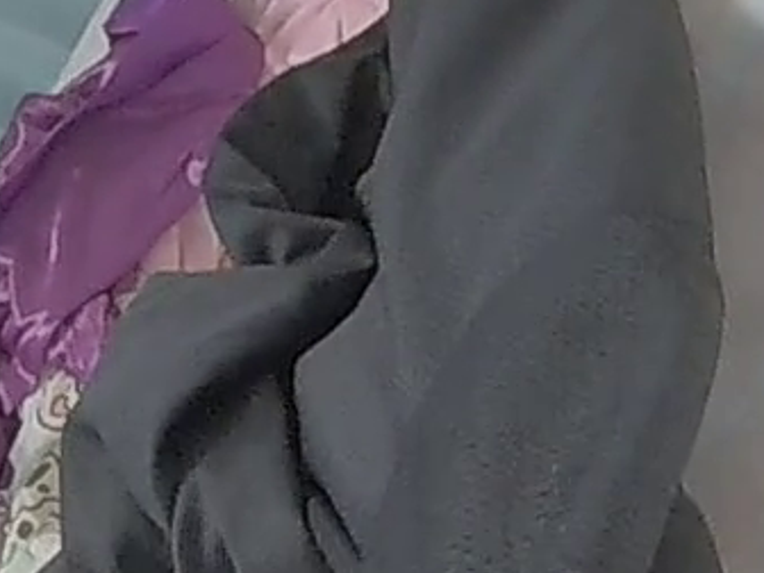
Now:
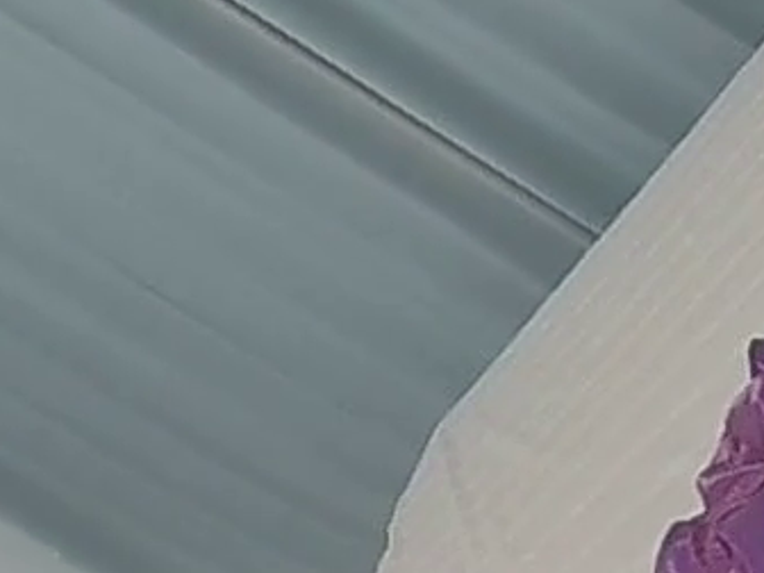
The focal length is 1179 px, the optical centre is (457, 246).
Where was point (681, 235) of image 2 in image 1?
hidden
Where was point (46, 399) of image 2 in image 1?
out of view
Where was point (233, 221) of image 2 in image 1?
out of view
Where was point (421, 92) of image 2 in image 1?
out of view
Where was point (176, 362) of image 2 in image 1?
out of view
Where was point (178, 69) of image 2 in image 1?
out of view
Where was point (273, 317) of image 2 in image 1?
out of view
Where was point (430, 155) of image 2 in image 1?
out of view
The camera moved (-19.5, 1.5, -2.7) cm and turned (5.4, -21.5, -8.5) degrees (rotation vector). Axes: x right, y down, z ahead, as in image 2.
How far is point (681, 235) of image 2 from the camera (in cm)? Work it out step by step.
In image 1: hidden, so can't triangulate
Estimated depth: about 128.0 cm
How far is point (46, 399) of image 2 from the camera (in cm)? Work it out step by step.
In image 1: out of view, so can't triangulate
Estimated depth: about 259.1 cm
